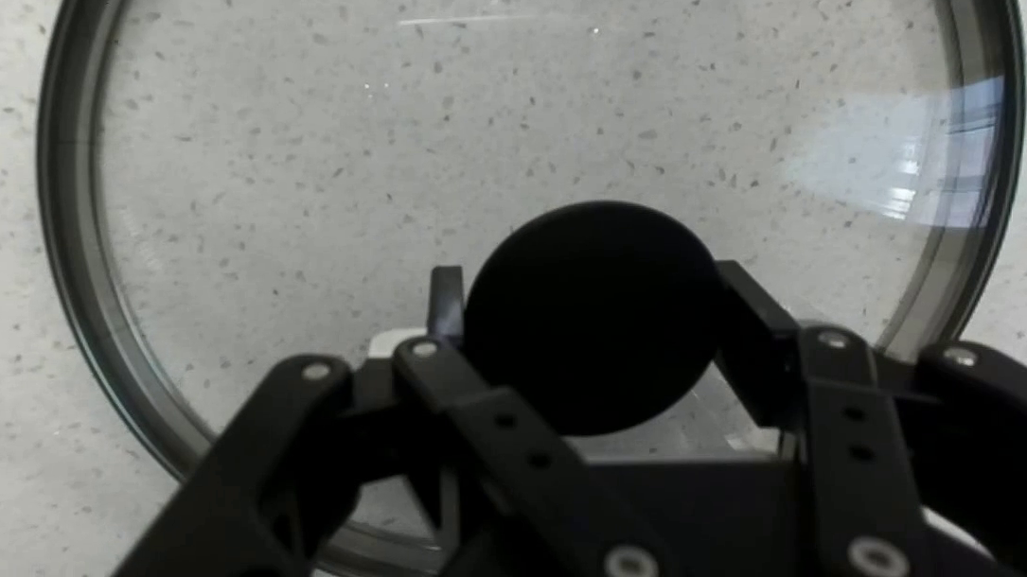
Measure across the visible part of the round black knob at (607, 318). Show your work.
Actual size ~ 5.4 cm
Endpoints: (501, 242), (696, 382)
Apparent size = sqrt((696 - 501)**2 + (382 - 242)**2) = 240 px
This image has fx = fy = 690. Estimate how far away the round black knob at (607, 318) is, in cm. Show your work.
Distance = focal length * actual size / apparent size = 690 * 5.4 / 240 = 15.5 cm
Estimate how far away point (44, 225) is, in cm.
19.2
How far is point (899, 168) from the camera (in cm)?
21.6
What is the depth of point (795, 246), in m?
0.223
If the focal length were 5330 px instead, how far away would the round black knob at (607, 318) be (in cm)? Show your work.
Distance = focal length * actual size / apparent size = 5330 * 5.4 / 240 = 119.9 cm
